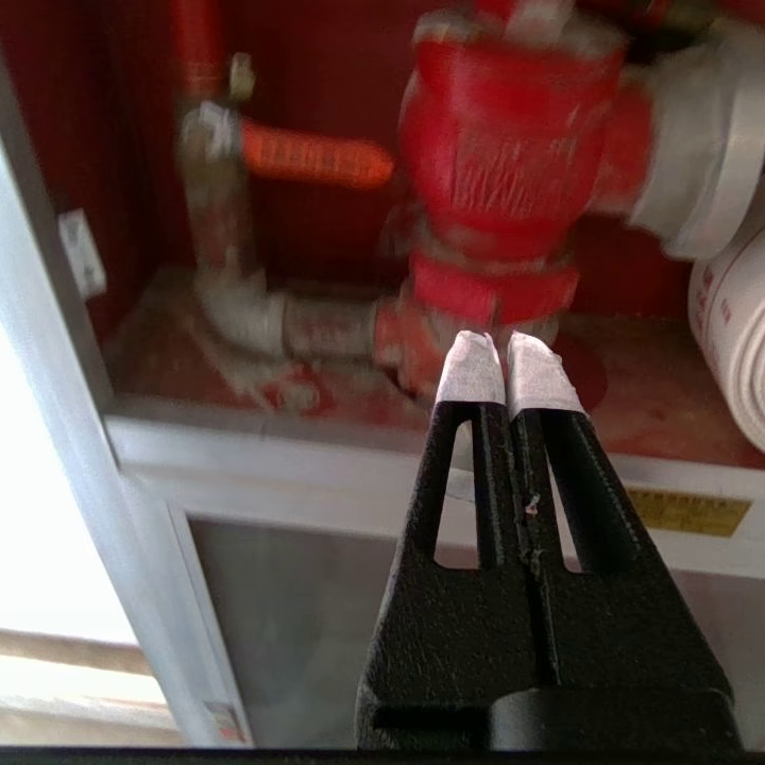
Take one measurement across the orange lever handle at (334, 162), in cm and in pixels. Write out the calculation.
Actual size ≈ 7.8 cm
Edge pixels: (241, 146), (392, 172)
Apparent size = √((392 − 241)² + (172 − 146)²) = 153 px
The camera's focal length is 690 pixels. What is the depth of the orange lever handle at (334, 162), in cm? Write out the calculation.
Distance = focal length × actual size / apparent size = 690 × 7.8 / 153 = 35.2 cm
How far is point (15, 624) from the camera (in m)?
1.11
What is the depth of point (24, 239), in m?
0.31
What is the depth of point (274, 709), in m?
0.69
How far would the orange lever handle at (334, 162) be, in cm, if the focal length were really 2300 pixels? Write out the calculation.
Distance = focal length × actual size / apparent size = 2300 × 7.8 / 153 = 117.3 cm
